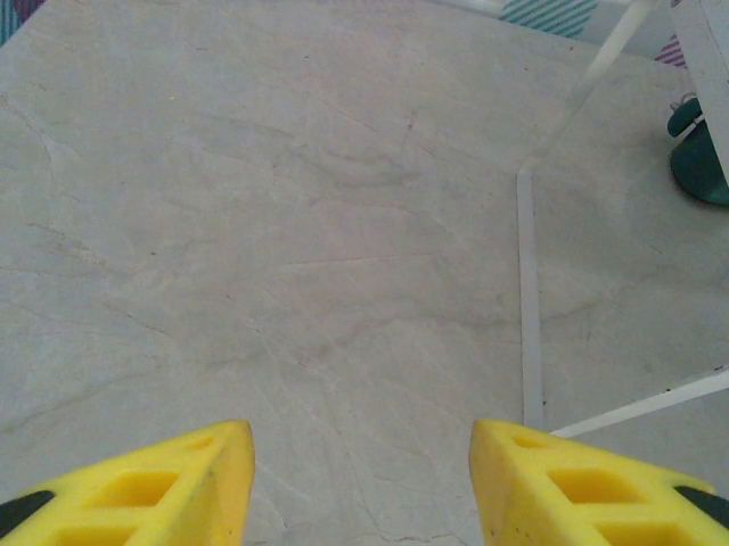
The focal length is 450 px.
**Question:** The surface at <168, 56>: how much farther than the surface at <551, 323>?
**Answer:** The gap is 2.6 in.

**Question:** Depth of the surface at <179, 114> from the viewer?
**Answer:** Looks like 12.9 in.

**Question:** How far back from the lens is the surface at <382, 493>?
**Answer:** Close to 8.9 in.

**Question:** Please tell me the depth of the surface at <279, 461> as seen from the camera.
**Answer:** Roughly 8.9 in from the viewpoint.

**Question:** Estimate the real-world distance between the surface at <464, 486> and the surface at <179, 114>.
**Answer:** They're about 12.2 in apart.

